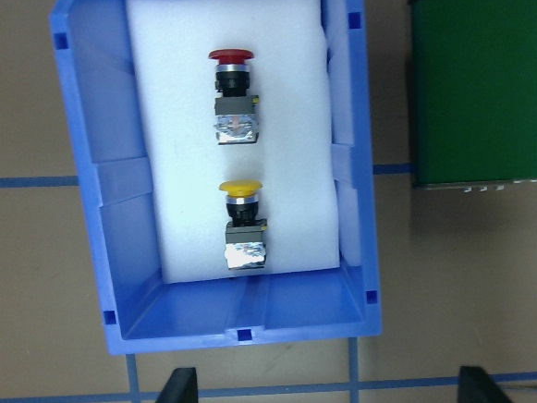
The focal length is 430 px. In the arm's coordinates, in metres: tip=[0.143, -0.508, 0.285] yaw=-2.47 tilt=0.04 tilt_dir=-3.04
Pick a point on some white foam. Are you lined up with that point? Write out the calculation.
White foam: at (176, 30)
Where the gripper would land: (304, 246)
Gap right in the picture ≈ -0.109 m
Gap up in the picture ≈ 0.195 m
Picture right, in the arm's axes = (cos(yaw), sin(yaw)) = (cos(-2.47), sin(-2.47)) = (-0.783, -0.622)
Picture up, in the arm's axes = (-sin(yaw), cos(yaw)) = (0.622, -0.783)
Move = gap right × picture right + gap up × picture up = -0.109 × (-0.783, -0.622) + 0.195 × (0.622, -0.783) = (0.207, -0.085) m
New position = tip + move = (0.143, -0.508) + (0.207, -0.085) = (0.350, -0.593) m
Distance to move = √(0.207² + (-0.085)²) = 0.224 m
Lined up (within 0.02 m)? 0.224 ≥ 0.02, so no
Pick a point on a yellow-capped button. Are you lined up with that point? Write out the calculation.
Yellow-capped button: at (237, 188)
Where the gripper would land: (304, 246)
Gap right in the picture ≈ -0.059 m
Gap up in the picture ≈ 0.058 m
Picture right, in the arm's axes = (cos(yaw), sin(yaw)) = (cos(-2.47), sin(-2.47)) = (-0.783, -0.622)
Picture up, in the arm's axes = (-sin(yaw), cos(yaw)) = (0.622, -0.783)
Move = gap right × picture right + gap up × picture up = -0.059 × (-0.783, -0.622) + 0.058 × (0.622, -0.783) = (0.082, -0.009) m
New position = tip + move = (0.143, -0.508) + (0.082, -0.009) = (0.225, -0.517) m
Distance to move = √(0.082² + (-0.009)²) = 0.082 m
Lined up (within 0.02 m)? 0.082 ≥ 0.02, so no
